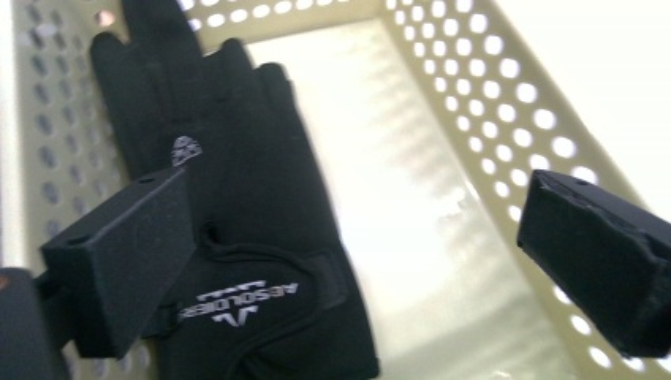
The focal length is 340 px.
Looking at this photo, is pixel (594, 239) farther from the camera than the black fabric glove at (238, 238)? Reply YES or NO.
NO
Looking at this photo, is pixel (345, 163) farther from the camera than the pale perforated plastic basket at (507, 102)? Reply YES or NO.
YES
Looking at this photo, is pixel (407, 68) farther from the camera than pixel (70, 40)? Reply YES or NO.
YES
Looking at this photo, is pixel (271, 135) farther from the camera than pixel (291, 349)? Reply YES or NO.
YES
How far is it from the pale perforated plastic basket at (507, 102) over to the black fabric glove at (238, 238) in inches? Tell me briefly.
Close to 5.6 inches.
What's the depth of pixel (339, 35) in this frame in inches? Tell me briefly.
Looks like 9.6 inches.
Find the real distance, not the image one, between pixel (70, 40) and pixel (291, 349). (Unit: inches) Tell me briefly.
Roughly 7.4 inches.
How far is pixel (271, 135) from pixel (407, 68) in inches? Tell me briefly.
Looks like 4.7 inches.
